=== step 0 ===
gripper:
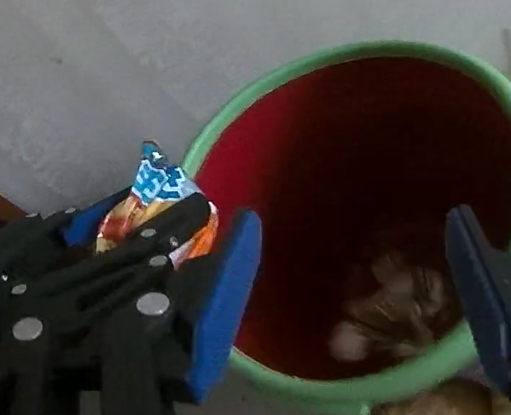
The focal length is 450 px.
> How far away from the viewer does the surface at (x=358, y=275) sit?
41.5 centimetres
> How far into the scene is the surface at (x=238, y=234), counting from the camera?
11.4 centimetres
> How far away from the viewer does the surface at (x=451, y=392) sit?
21.3 centimetres
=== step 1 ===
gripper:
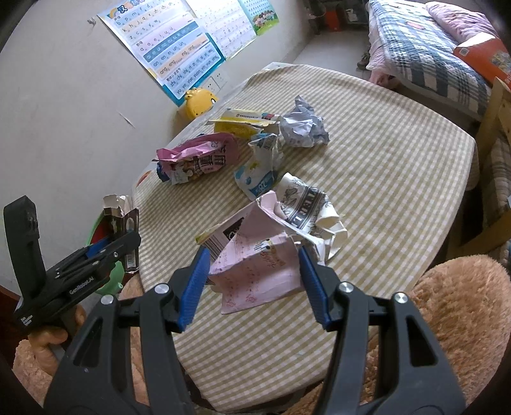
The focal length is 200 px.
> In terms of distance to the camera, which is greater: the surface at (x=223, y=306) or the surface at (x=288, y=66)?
the surface at (x=288, y=66)
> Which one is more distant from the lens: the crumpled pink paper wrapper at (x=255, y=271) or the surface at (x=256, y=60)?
the surface at (x=256, y=60)
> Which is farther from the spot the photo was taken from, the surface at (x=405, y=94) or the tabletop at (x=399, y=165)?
the surface at (x=405, y=94)
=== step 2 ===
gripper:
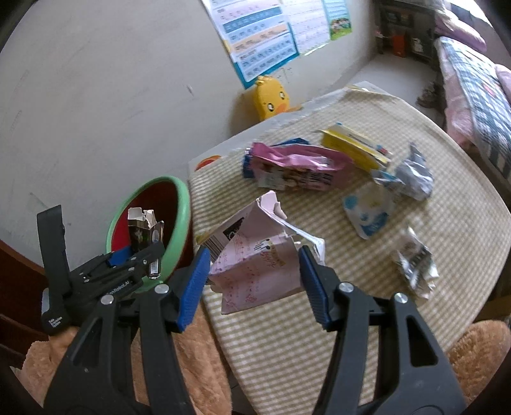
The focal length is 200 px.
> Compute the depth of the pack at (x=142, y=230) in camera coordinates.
20.9 centimetres
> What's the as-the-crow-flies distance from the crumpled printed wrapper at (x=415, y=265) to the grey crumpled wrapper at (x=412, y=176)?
11.3 centimetres
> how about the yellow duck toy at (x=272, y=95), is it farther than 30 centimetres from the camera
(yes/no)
yes
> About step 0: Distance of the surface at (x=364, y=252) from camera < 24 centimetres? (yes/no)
no
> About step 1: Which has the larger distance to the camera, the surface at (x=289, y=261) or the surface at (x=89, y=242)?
the surface at (x=89, y=242)
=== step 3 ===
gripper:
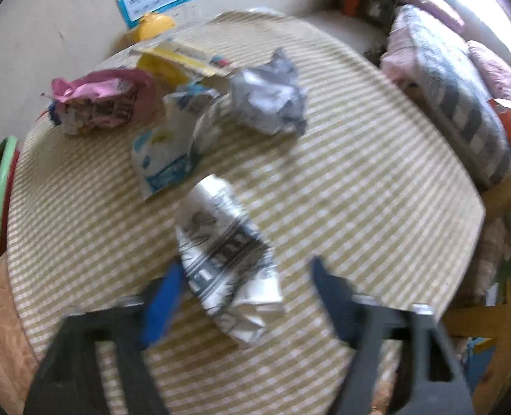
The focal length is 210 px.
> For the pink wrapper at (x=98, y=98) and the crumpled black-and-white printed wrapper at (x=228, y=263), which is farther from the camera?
the pink wrapper
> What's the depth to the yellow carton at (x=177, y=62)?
14.3 centimetres
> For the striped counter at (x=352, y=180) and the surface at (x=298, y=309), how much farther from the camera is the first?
3.2 centimetres
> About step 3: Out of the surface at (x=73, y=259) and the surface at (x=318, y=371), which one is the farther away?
the surface at (x=73, y=259)
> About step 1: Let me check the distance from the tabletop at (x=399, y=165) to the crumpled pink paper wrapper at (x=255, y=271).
21.8 centimetres
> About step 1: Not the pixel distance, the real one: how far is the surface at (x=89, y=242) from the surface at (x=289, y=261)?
57.5 centimetres
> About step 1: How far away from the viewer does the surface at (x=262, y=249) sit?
11.7 centimetres
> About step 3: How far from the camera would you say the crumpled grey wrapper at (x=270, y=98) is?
11.9 centimetres
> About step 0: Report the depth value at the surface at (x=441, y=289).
35.1 centimetres
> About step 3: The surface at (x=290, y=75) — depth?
13.4 centimetres
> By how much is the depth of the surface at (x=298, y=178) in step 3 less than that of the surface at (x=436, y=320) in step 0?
18.1 centimetres
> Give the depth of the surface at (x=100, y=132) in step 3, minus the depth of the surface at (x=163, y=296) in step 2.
10.6 centimetres
